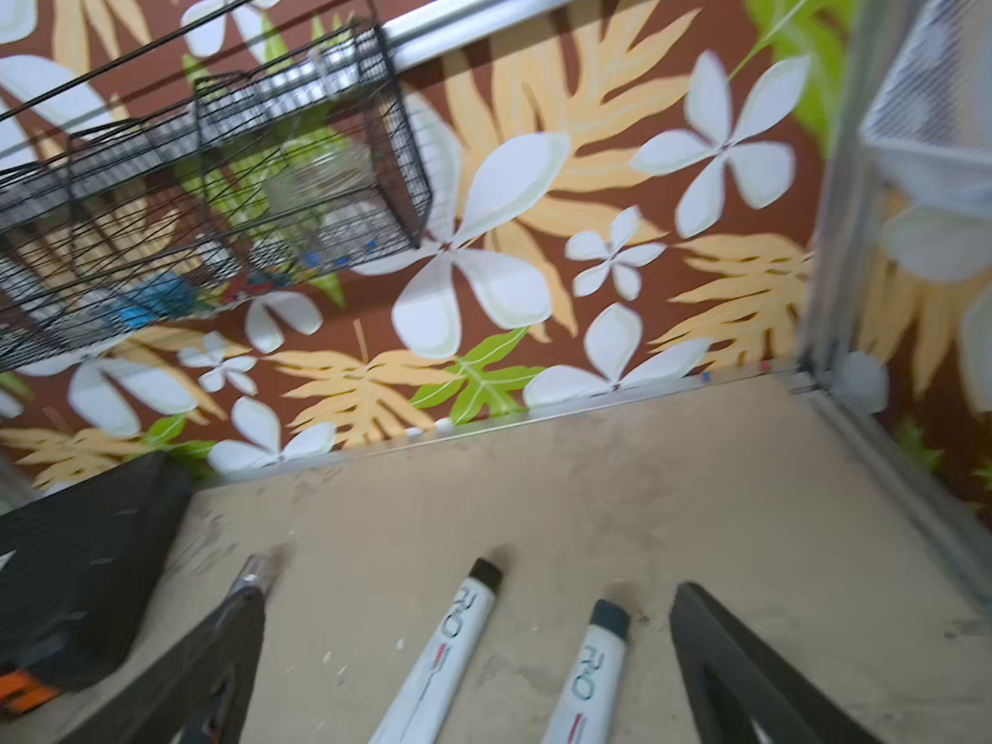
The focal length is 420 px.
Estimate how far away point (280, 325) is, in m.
0.514
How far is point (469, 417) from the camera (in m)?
0.584
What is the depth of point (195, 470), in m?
0.676
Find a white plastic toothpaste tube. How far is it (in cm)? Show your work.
Position in the image: (420, 693)
Opposite edges: (424, 649), (464, 673)
Size in pixels = √((464 − 424)² + (673 − 649)²) = 47 px
True size ≈ 3.6 cm
Distance = focal length × true size / size in pixels = 420 × 3.6 / 47 = 32.2 cm
